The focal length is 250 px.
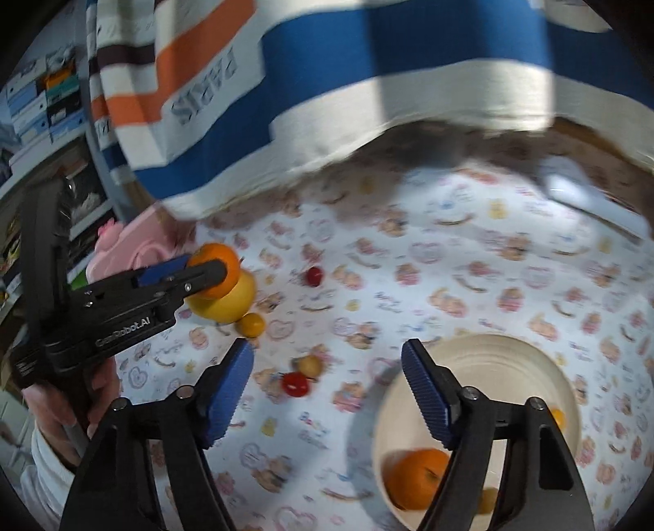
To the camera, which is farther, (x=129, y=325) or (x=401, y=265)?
(x=401, y=265)

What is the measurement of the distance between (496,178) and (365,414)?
0.25m

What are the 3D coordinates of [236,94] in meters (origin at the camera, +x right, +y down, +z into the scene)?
(-0.094, -0.188, 0.197)

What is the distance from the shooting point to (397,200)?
0.23 metres

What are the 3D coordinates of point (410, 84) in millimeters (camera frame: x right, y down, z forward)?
(63, -145, 141)

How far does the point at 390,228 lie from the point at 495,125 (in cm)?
15.9

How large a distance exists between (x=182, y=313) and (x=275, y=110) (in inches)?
12.40

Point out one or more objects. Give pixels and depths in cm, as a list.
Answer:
- bowl (491, 355): 19.6 cm

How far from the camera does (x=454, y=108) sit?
127 mm

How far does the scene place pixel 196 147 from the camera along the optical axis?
26.9 centimetres

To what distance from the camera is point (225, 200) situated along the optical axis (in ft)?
0.94

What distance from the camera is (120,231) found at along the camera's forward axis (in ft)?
0.89

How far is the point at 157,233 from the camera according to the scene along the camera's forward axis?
1.285 ft

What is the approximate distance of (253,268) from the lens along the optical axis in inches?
15.19

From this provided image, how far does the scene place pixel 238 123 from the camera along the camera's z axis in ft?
0.71

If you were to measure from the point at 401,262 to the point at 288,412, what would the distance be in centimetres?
19.9

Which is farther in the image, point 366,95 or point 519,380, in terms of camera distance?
point 519,380

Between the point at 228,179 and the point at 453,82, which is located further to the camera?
the point at 228,179
